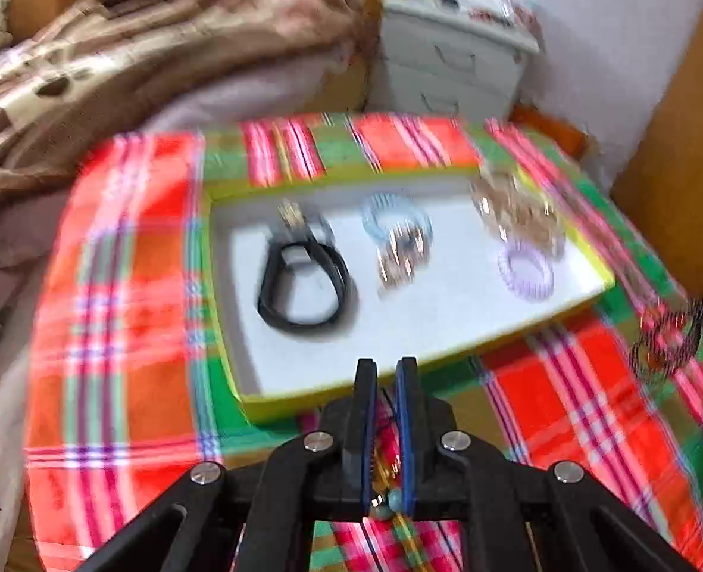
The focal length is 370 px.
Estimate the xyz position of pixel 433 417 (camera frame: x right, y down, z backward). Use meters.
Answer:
(0.022, 0.036, -0.093)

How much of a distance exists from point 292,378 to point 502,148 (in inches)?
14.38

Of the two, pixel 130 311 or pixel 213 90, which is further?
pixel 213 90

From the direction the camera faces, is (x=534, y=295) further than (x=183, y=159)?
No

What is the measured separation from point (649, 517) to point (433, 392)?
0.19m

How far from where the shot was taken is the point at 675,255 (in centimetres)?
73.4

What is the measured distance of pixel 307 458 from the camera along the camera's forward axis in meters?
0.08

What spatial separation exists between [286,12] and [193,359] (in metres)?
0.88

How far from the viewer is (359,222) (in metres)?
0.28

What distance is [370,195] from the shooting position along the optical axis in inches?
11.08

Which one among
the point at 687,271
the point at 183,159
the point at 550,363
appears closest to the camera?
the point at 550,363

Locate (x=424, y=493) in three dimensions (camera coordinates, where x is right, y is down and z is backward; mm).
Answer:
(15, 44, -68)

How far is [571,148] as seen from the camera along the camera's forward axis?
3.342ft

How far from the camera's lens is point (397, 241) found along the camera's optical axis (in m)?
0.25

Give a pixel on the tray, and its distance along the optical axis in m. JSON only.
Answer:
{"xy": [283, 401], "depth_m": 0.160}

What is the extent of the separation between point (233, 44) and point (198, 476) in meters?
0.64

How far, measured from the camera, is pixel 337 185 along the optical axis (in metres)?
0.27

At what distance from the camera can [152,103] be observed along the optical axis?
392mm

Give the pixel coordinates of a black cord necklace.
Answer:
[390, 496]
